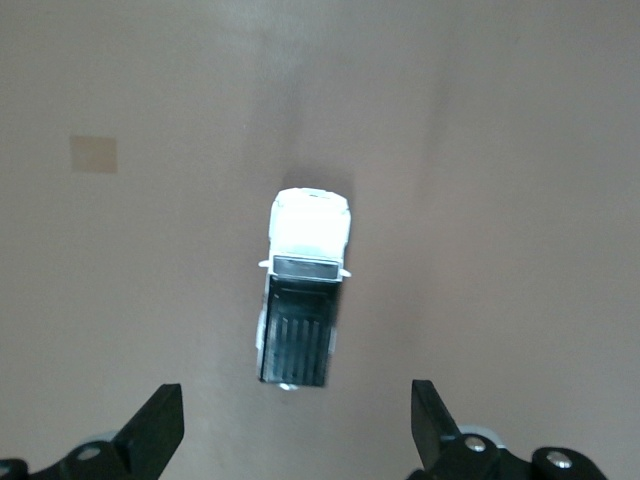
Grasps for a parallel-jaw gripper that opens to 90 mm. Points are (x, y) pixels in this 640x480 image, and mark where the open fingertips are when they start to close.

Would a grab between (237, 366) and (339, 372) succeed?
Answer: No

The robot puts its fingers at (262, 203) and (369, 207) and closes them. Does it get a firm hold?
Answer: No

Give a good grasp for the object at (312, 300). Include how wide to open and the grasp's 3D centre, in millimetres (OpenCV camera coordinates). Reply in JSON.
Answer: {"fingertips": [[250, 275], [358, 284]], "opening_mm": 74, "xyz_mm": [-12, 25, 266]}

